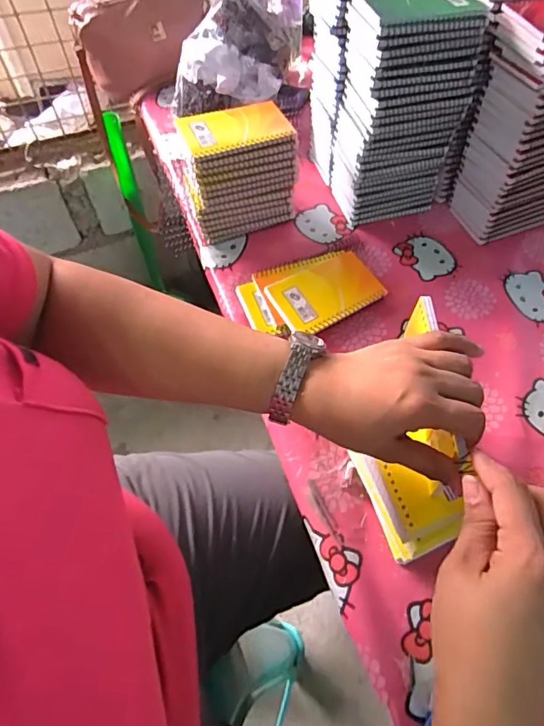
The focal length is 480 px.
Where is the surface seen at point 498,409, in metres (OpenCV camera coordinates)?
(0.254, 0.049, 0.528)

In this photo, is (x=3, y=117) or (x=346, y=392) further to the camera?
(x=3, y=117)

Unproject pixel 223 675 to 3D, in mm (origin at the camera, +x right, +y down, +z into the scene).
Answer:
(-44, 314, 567)

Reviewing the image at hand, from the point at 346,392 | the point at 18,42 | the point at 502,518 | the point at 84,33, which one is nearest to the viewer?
the point at 502,518

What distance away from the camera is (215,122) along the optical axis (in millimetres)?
567

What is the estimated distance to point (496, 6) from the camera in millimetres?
457

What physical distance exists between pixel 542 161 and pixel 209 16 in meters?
0.53

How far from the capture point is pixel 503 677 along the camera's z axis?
0.23 metres

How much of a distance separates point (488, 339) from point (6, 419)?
50.5cm

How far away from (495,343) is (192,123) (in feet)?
1.49

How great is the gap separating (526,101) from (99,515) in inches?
21.83

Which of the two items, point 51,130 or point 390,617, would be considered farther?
point 51,130

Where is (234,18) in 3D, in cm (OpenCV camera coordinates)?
(-5.7, -52.1, 66.4)

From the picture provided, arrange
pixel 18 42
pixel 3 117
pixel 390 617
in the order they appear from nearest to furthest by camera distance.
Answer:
pixel 390 617
pixel 18 42
pixel 3 117

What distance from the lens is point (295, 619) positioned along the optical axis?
1.07 metres

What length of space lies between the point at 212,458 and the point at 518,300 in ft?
1.40

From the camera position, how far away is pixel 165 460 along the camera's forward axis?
54.3 cm

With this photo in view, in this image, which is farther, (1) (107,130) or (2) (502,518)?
(1) (107,130)

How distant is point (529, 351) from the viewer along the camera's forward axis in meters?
0.56

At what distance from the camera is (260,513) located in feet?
1.67

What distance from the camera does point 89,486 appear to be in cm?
27.8

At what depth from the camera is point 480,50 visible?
485mm

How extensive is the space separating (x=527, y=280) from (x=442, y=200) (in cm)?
17.8
